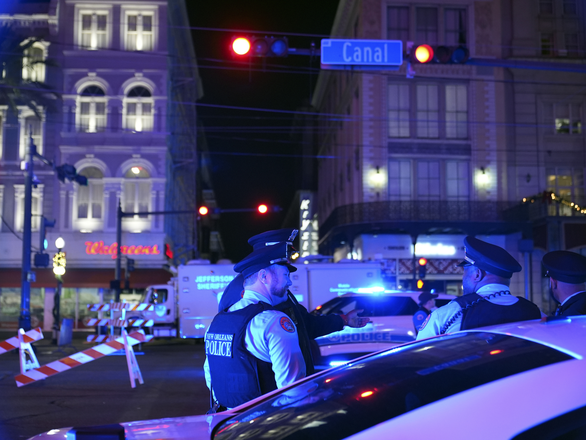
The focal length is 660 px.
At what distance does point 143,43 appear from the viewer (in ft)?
116

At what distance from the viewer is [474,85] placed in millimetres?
33979

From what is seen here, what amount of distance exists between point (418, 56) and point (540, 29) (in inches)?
1031

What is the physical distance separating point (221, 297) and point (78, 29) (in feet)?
109

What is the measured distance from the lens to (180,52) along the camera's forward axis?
43.9m

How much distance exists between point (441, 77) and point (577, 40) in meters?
7.45

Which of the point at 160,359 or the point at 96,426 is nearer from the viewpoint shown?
the point at 96,426

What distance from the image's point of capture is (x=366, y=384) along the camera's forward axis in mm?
2507

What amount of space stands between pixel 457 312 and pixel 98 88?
33835mm

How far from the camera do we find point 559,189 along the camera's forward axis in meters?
34.3

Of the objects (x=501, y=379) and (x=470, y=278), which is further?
(x=470, y=278)

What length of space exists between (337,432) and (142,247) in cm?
3348

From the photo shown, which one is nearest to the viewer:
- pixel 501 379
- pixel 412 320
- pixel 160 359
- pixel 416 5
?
pixel 501 379

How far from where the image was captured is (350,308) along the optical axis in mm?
12935

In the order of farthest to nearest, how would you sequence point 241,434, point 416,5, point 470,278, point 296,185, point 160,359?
point 296,185
point 416,5
point 160,359
point 470,278
point 241,434

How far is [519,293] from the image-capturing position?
3421cm

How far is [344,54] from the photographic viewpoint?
11.7 metres

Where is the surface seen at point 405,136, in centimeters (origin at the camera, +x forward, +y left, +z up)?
(3406, -577, 429)

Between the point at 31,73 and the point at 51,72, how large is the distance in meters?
0.99

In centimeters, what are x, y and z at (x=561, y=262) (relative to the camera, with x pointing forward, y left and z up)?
(561, -226, -36)

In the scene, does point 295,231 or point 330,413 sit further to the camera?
point 295,231

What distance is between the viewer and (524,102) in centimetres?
3465

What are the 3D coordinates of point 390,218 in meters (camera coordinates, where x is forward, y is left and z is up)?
(33.08, -4.86, 0.07)
